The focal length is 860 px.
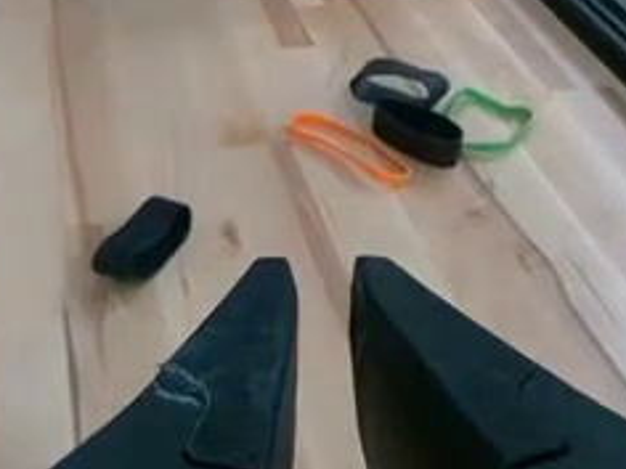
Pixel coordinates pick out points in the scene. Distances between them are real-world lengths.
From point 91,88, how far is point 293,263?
0.184 meters

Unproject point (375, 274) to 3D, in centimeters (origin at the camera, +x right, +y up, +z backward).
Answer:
(0.7, -0.4, -10.1)

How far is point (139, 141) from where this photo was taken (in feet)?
1.555

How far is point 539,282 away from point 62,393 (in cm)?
22.6

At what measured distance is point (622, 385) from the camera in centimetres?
38.1

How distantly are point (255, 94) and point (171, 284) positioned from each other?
16.2 centimetres

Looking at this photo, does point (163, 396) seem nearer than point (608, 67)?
Yes

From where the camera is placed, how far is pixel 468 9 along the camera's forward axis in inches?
24.12

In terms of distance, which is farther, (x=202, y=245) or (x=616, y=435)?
(x=202, y=245)

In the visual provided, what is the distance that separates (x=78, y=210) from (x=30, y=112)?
3.62 inches

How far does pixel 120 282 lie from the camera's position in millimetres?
398

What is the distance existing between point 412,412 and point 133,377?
0.963ft

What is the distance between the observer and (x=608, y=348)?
1.300 ft

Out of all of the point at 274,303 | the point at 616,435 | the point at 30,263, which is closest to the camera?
the point at 616,435

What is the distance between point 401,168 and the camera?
18.66 inches

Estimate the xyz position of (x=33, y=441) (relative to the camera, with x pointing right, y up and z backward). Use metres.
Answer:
(-0.109, -0.080, -0.334)

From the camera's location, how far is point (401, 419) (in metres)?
0.086

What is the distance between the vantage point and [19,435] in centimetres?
33.5

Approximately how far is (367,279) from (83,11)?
0.522m

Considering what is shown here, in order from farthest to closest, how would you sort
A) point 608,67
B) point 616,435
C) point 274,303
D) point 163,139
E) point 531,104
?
1. point 608,67
2. point 531,104
3. point 163,139
4. point 274,303
5. point 616,435

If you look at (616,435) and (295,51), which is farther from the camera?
(295,51)

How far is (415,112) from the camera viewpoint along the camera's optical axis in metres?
0.485

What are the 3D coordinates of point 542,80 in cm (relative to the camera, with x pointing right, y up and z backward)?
(14.6, 9.9, -55.2)
